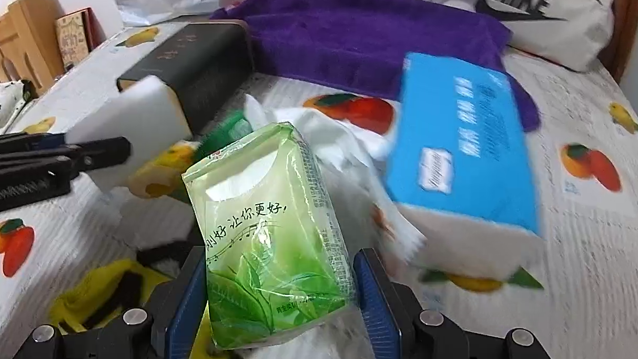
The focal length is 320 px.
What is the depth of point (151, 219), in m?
0.223
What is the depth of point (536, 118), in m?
0.234
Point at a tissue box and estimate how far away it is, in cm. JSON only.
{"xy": [459, 171], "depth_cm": 14.8}
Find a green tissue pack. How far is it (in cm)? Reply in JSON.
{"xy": [277, 266], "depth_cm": 10.4}
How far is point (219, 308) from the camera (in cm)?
10.2
